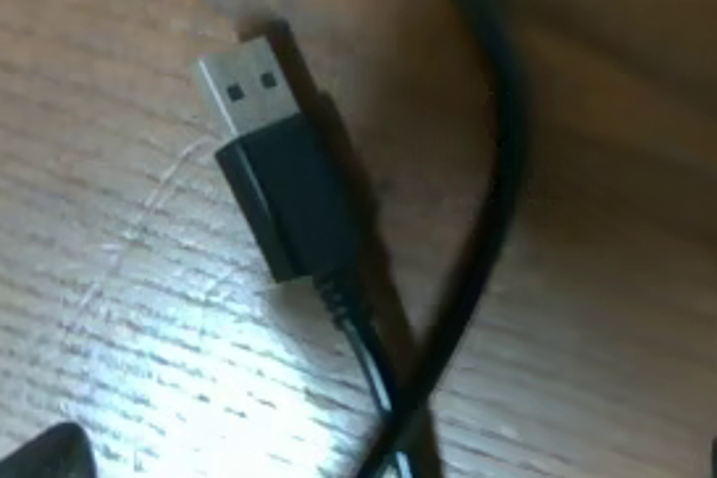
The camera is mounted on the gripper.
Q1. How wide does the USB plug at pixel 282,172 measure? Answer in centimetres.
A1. ~1.5cm

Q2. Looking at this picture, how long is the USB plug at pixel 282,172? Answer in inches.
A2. ~1.4in

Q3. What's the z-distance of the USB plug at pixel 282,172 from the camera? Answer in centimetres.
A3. ~11.8cm

